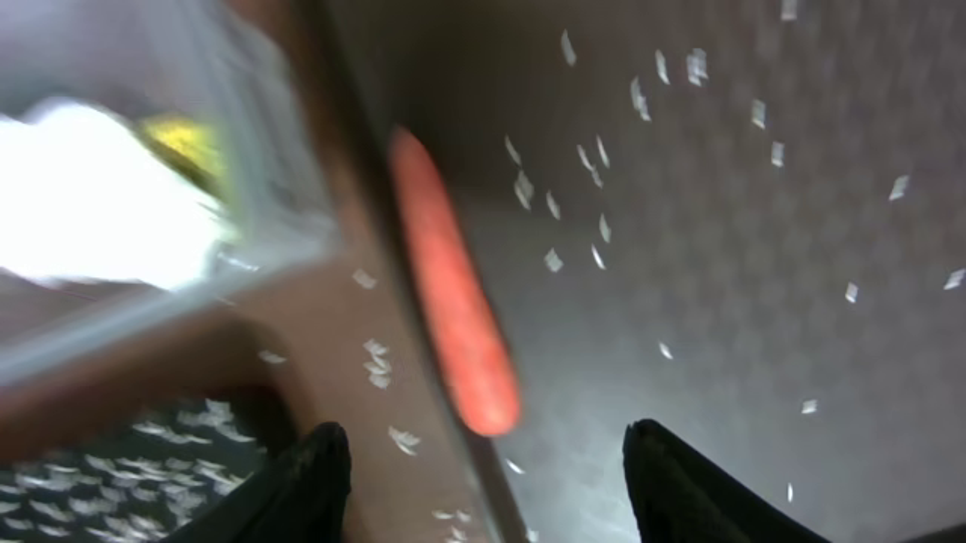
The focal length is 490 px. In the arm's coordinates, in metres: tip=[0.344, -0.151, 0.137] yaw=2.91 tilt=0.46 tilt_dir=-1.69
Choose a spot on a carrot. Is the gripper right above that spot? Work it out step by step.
Carrot: pixel (471, 349)
Going straight down, the gripper lands at: (498, 353)
Offset right in the image ≈ -0.012 m
Offset up in the image ≈ 0.001 m
Image right, in the arm's axes = (cos(yaw), sin(yaw)) = (cos(2.91), sin(2.91)) = (-0.973, 0.230)
Image up, in the arm's axes = (-sin(yaw), cos(yaw)) = (-0.230, -0.973)
Move = offset right · image right + offset up · image up = -0.012 · (-0.973, 0.230) + 0.001 · (-0.230, -0.973) = (0.011, -0.004) m
Goal = tip + move = (0.344, -0.151) + (0.011, -0.004) = (0.355, -0.155) m
Distance to move = √(0.011² + (-0.004)²) = 0.012 m
Lined up (within 0.02 m)? 0.012 < 0.02, so yes
